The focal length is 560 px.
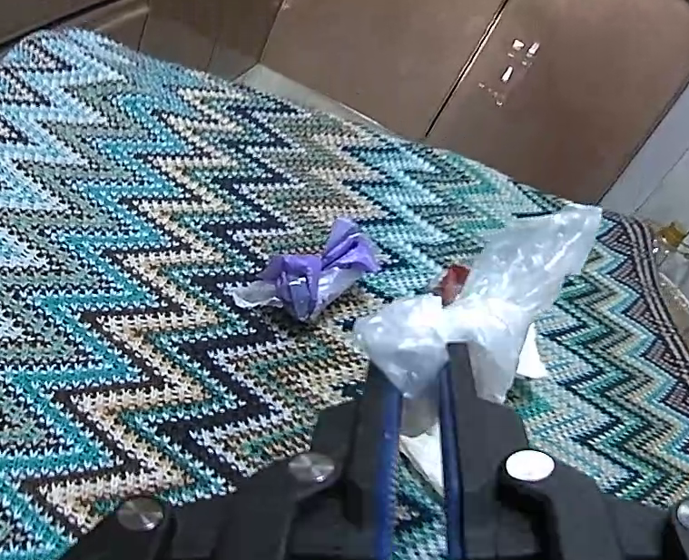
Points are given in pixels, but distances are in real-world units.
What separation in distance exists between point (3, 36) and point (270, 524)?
19.93 inches

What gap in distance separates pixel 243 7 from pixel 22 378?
0.929 m

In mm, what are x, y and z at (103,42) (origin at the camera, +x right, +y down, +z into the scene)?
(-200, -182, 389)

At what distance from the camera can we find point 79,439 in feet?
0.669

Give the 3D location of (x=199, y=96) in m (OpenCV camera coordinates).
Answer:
(-0.110, -0.132, 0.388)

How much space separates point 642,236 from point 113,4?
24.72 inches

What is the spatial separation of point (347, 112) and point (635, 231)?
90.6 cm

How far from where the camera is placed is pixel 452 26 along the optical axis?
1.085 m

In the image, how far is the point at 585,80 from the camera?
1.074 metres

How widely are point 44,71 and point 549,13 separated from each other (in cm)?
101.5

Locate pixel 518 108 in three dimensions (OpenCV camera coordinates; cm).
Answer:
(38.7, -38.2, 116.2)

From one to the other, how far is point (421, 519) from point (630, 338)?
10.27 inches

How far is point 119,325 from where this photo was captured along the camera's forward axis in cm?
24.7

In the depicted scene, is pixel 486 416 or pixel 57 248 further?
pixel 57 248

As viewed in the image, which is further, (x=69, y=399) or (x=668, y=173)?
(x=668, y=173)

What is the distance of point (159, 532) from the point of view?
7.1 cm

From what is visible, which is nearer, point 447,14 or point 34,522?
point 34,522

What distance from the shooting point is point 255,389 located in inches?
10.11

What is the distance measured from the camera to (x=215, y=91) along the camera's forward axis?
400mm

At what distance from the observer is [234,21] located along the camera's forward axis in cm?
95.1

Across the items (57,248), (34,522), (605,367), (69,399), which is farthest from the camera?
(605,367)

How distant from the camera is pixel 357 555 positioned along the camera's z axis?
72 mm

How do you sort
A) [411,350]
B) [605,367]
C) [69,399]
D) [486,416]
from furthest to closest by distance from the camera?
[605,367] → [69,399] → [411,350] → [486,416]
